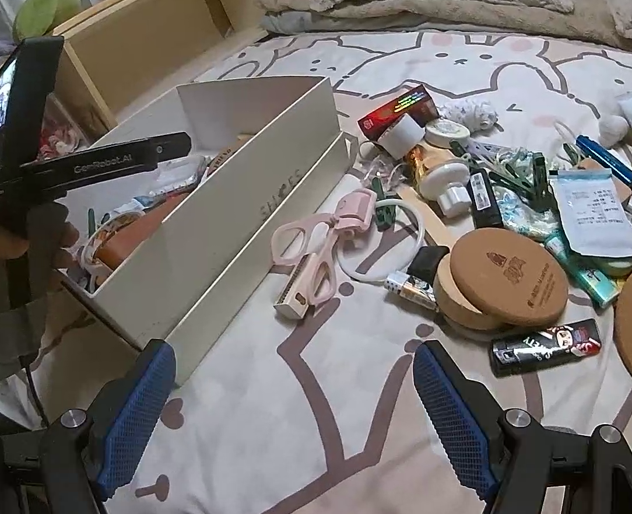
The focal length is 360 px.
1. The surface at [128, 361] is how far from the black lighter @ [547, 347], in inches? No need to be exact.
roughly 13 inches
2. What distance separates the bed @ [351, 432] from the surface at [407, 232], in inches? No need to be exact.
roughly 7 inches
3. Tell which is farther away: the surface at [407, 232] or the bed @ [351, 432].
the surface at [407, 232]
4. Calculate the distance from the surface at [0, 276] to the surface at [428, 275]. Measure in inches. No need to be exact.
roughly 12 inches
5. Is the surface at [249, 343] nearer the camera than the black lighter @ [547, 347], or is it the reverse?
the black lighter @ [547, 347]
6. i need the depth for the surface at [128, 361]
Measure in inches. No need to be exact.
roughly 11 inches
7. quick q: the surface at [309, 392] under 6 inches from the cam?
no
